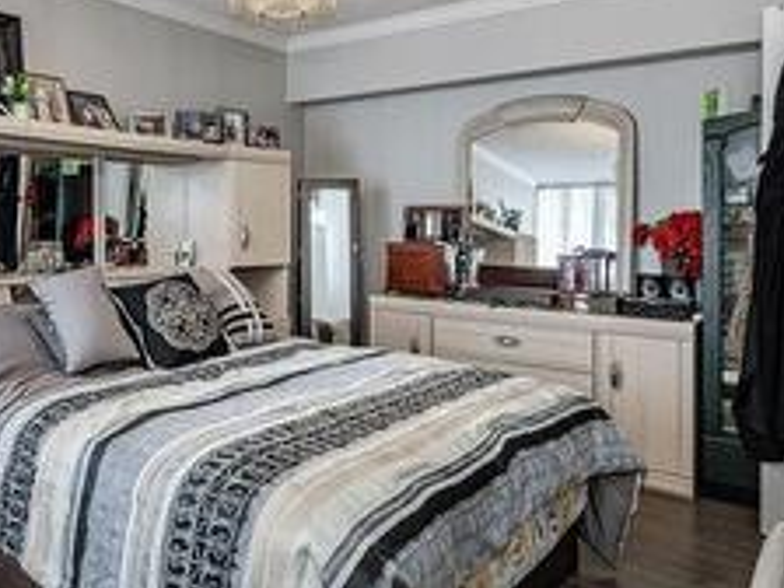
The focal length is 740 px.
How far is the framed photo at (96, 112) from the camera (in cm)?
386.3
